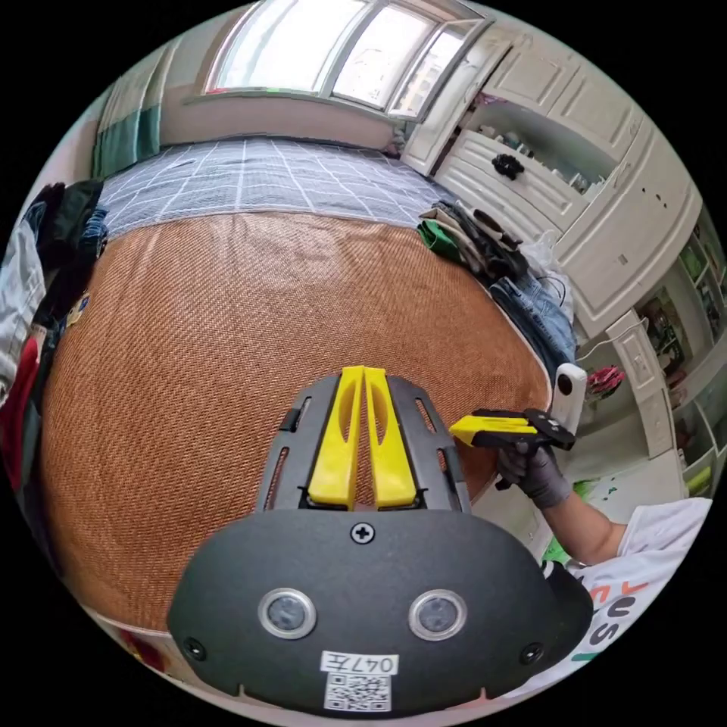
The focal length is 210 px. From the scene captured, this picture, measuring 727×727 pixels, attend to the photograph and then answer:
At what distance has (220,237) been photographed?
0.784m

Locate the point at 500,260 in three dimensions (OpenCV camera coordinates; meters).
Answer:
(1.167, -0.975, 1.511)

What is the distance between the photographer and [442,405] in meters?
0.817

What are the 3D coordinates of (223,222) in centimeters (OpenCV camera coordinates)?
(-80.4, -83.0, 83.9)

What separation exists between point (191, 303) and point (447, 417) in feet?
3.514

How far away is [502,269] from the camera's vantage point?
5.182ft

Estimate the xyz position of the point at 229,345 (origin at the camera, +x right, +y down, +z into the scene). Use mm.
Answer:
(-446, -85, 598)

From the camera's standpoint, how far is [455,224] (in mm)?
1553

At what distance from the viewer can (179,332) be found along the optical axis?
53.6 cm

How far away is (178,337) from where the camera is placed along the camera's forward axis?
528mm

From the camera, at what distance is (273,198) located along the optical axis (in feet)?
3.699

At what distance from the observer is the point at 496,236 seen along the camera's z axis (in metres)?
1.478

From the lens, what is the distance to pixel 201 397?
1.629 ft

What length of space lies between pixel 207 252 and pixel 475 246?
1.982m
